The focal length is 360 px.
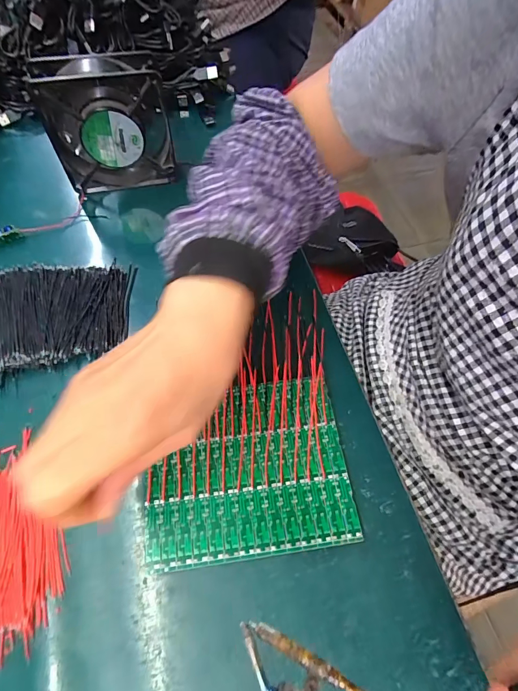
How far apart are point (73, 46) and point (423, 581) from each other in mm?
674

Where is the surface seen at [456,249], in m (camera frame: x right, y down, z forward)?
(0.130, -0.063, 0.237)

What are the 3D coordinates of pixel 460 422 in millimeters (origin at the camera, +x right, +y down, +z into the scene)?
(177, 67, 317)

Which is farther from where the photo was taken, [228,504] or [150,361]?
[228,504]

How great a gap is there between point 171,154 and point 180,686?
470mm

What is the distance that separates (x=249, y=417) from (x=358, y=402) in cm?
9.8

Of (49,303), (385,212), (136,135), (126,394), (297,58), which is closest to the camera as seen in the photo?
(126,394)

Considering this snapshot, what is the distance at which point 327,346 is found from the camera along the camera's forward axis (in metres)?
0.34

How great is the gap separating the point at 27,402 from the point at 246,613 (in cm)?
23.8

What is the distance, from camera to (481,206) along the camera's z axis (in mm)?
218

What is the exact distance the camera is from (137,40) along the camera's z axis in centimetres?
46.2

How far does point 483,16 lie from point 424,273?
0.770 ft

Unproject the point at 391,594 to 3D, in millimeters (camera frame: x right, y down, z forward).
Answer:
(91, 172, 249)

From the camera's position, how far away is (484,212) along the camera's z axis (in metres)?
0.21

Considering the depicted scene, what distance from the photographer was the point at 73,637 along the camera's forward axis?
235mm

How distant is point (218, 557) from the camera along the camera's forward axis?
0.25 meters

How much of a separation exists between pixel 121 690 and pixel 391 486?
223mm

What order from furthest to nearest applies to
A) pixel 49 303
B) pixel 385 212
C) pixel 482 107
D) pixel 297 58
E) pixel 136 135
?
1. pixel 385 212
2. pixel 297 58
3. pixel 136 135
4. pixel 49 303
5. pixel 482 107

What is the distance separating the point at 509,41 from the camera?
0.20m

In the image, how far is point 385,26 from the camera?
0.774 ft

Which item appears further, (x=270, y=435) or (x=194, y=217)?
(x=270, y=435)

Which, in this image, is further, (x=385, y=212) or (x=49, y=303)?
(x=385, y=212)

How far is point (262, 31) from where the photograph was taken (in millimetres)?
847
